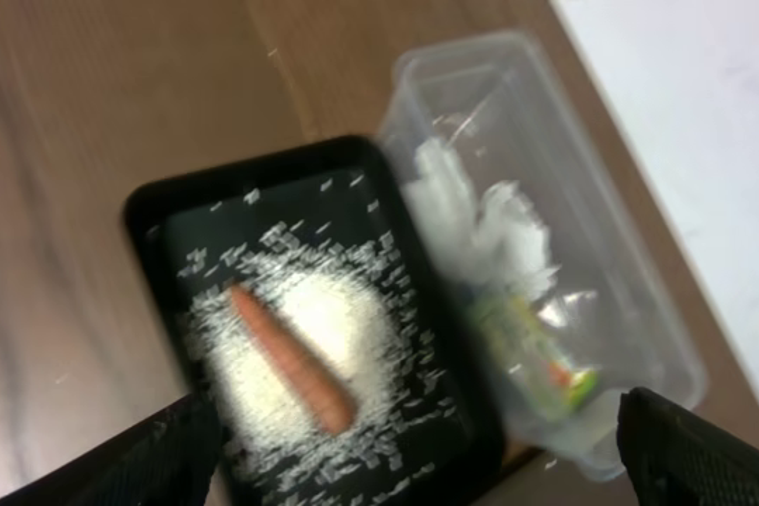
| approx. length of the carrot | 13 centimeters. |
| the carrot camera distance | 31 centimeters. |
